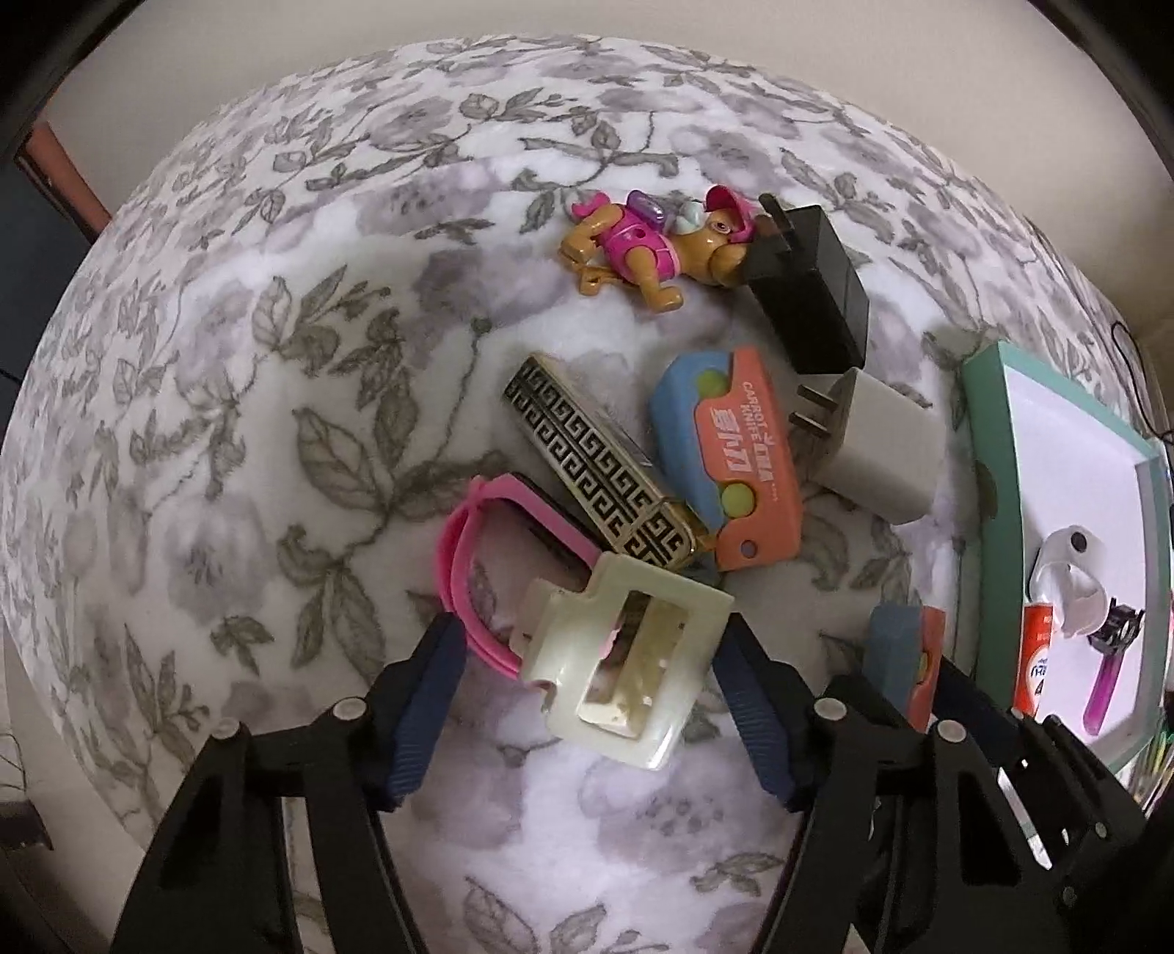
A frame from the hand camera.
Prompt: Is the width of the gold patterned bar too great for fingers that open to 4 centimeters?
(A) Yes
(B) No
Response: B

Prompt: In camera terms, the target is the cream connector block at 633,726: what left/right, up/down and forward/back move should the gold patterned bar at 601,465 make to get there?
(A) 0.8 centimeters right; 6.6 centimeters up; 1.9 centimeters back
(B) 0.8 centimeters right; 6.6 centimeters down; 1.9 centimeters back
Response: B

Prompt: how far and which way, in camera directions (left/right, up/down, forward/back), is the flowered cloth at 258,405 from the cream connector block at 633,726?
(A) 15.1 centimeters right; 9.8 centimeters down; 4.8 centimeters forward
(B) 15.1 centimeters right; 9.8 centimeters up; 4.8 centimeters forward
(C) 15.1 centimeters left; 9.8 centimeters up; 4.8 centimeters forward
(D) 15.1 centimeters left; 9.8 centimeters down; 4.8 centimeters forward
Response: C

